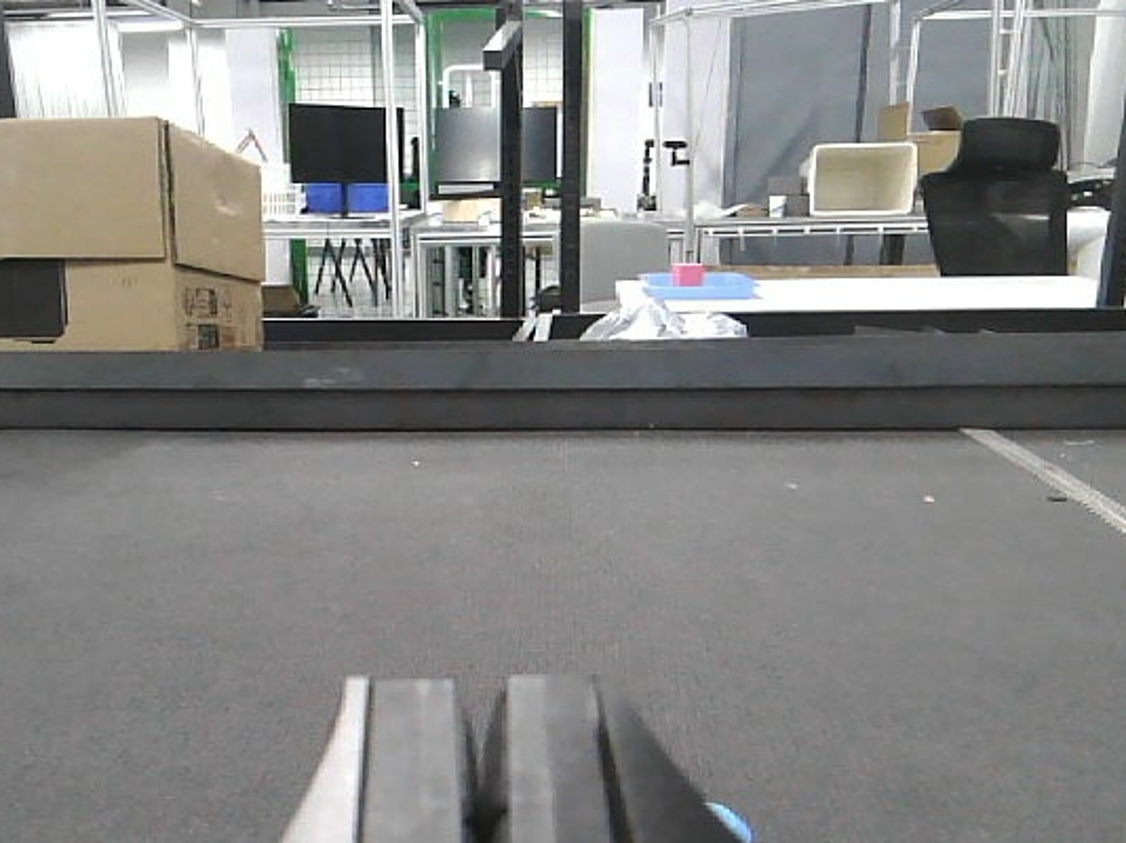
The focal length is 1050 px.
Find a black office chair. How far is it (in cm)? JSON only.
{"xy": [994, 190], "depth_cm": 260.9}
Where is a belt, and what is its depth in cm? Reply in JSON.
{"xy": [119, 570], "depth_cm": 66.4}
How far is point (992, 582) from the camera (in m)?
0.612
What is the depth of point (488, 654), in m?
0.536
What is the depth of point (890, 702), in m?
0.481
